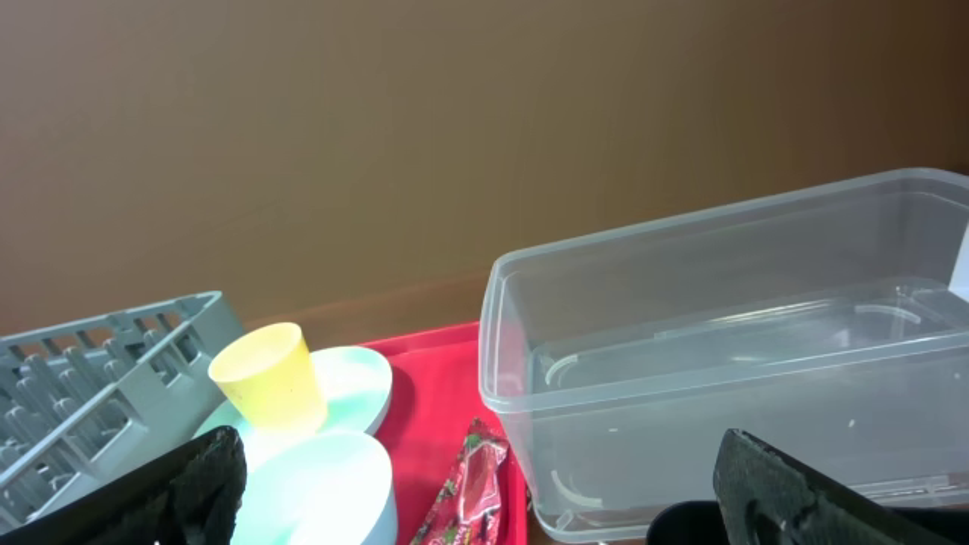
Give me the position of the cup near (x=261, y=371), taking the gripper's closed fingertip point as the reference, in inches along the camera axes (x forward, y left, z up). (10.5, 6.4, -1.6)
